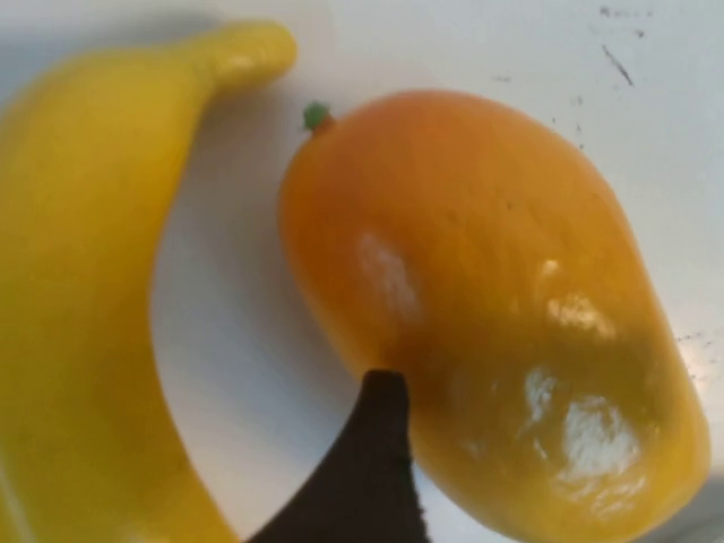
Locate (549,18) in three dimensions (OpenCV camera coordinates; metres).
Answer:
(0.052, -0.073, 0.189)

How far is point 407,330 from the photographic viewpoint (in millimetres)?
127

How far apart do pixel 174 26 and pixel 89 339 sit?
0.082 metres

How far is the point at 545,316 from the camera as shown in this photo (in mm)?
121

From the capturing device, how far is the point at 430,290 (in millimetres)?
123

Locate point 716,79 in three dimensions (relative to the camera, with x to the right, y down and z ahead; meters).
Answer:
(0.108, -0.063, 0.209)

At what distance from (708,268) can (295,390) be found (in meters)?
0.132

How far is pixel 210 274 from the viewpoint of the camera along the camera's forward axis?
16.4 centimetres

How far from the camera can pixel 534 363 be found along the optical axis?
0.121m

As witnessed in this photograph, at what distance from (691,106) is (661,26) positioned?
0.083 feet

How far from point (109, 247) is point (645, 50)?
0.162 meters

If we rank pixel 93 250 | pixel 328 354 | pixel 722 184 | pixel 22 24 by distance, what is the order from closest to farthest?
1. pixel 93 250
2. pixel 22 24
3. pixel 328 354
4. pixel 722 184

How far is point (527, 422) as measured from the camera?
122 millimetres

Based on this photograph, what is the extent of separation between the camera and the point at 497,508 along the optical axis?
0.129 meters

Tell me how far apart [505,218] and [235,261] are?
0.071 metres

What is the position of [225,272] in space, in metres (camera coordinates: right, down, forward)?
(-0.032, -0.004, 0.165)

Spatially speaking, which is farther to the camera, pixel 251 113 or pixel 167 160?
pixel 251 113

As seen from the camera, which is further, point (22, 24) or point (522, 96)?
point (522, 96)

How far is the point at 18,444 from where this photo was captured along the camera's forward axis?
10.8cm

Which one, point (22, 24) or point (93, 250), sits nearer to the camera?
point (93, 250)

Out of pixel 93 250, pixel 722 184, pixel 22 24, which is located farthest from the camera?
pixel 722 184

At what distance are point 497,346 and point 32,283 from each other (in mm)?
78

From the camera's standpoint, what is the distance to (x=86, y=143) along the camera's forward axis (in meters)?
0.117
